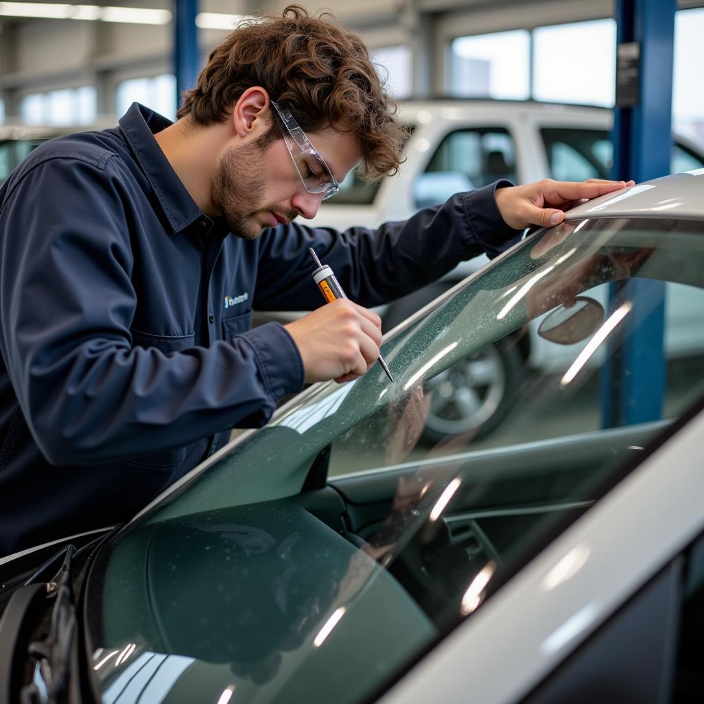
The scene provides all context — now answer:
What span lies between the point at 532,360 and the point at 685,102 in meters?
7.75

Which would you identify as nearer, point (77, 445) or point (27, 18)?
point (77, 445)

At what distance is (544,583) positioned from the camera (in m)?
0.86

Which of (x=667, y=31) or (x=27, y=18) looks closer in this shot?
(x=667, y=31)

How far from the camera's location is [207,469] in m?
1.56

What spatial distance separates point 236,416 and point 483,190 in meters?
0.95

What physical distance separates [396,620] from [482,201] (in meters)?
1.11

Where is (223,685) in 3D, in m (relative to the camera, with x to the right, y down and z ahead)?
(-0.15, 0.39, 1.00)

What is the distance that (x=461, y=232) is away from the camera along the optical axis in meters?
1.90

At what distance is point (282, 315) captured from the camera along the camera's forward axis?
395 centimetres

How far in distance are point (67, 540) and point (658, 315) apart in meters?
1.11

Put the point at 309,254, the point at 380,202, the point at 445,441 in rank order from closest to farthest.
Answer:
the point at 445,441
the point at 309,254
the point at 380,202

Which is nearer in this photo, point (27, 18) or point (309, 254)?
point (309, 254)

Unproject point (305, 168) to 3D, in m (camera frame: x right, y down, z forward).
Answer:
(-0.08, -0.33, 1.55)

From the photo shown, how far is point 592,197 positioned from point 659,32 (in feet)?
4.08

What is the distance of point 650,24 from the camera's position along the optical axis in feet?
8.39

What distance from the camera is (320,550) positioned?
49.4 inches

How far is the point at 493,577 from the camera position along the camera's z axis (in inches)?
37.6

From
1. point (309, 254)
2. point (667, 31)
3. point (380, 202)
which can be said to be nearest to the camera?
point (309, 254)

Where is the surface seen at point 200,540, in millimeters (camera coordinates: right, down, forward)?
(-237, 295, 1330)

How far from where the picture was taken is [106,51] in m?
14.6

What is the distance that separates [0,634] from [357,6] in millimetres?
10642

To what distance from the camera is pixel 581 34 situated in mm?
8930
